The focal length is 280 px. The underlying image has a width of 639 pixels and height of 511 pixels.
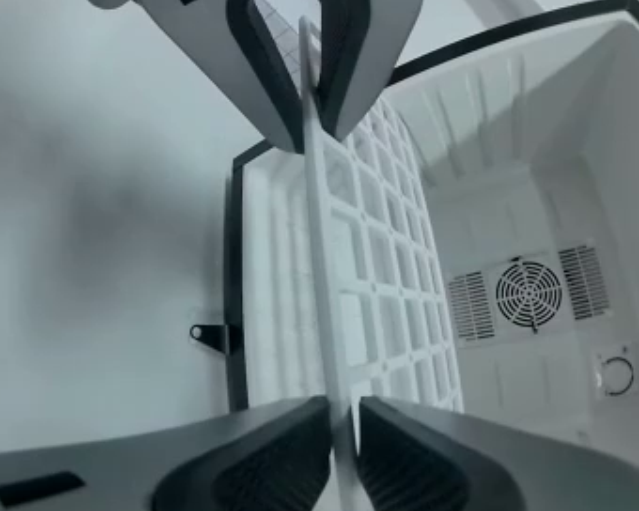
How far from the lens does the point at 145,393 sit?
225mm

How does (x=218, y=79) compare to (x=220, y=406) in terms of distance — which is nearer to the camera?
(x=218, y=79)

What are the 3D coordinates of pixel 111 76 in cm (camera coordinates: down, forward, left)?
(-21.4, 26.5, 25.3)

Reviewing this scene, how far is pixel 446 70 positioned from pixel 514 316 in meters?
0.291

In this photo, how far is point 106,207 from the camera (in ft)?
0.789

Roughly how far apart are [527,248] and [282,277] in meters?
0.314

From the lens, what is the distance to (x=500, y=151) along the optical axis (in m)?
0.307

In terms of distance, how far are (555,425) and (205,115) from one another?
60.9cm

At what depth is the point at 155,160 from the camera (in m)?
0.293

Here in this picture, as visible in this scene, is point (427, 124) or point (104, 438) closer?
point (104, 438)

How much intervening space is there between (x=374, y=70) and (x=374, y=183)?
0.066 meters

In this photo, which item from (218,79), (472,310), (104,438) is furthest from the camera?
(472,310)

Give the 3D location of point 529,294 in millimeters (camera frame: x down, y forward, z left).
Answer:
(49, 298, -259)

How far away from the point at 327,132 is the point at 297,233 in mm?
248

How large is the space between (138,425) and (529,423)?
423mm

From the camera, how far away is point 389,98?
0.237m

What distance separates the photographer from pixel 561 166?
30.2 centimetres

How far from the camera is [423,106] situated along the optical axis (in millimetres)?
245

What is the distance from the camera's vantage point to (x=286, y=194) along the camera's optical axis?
0.362 meters

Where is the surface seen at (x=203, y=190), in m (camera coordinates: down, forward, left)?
(-0.080, 0.335, 0.144)

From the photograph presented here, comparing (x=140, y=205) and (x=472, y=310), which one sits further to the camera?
(x=472, y=310)

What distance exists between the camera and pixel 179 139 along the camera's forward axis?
325mm

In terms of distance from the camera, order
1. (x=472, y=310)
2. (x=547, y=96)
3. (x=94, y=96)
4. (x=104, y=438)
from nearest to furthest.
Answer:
(x=104, y=438), (x=547, y=96), (x=94, y=96), (x=472, y=310)
